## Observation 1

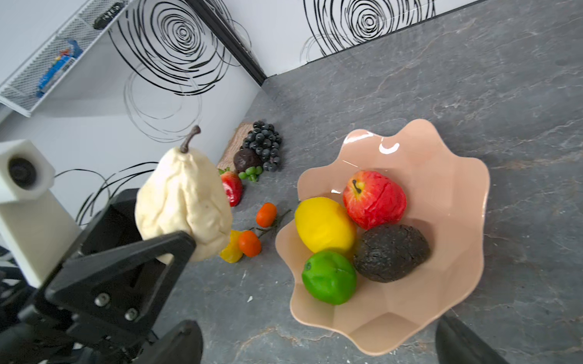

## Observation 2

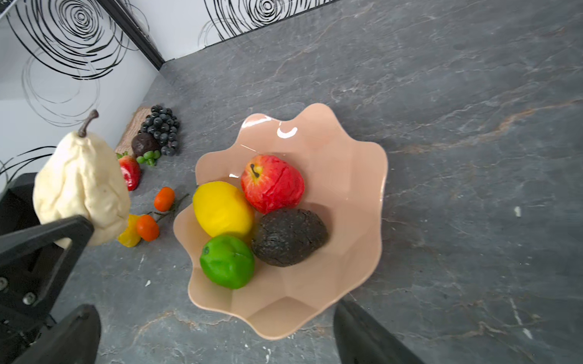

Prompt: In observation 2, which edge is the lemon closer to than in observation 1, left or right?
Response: Left

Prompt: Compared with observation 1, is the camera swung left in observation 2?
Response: No

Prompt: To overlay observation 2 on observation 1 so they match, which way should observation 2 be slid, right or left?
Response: Right

